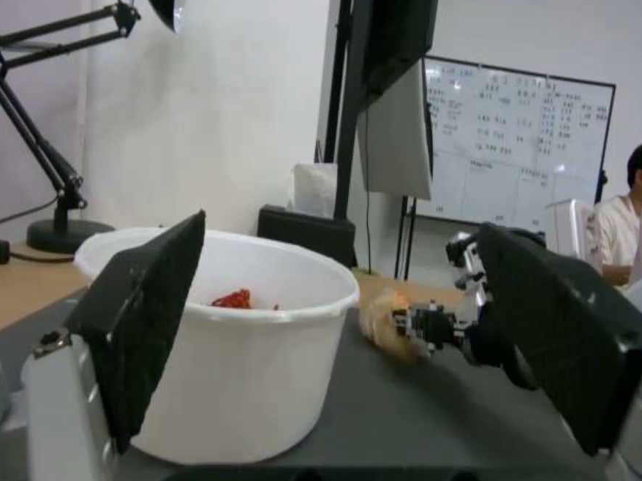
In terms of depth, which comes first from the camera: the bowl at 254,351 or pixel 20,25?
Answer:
In this photo, of the bowl at 254,351 and pixel 20,25, the one closer to the camera is the bowl at 254,351.
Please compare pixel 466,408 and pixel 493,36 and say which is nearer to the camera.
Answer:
Between pixel 466,408 and pixel 493,36, the one more in the foreground is pixel 466,408.
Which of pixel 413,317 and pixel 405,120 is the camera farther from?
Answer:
Seen from the camera, of pixel 413,317 and pixel 405,120 the further one is pixel 405,120.
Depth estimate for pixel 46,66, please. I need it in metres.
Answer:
Seen from the camera, pixel 46,66 lies at a depth of 0.754 m.
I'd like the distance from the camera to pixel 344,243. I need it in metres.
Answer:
The estimated depth of pixel 344,243 from the camera is 0.737 m.
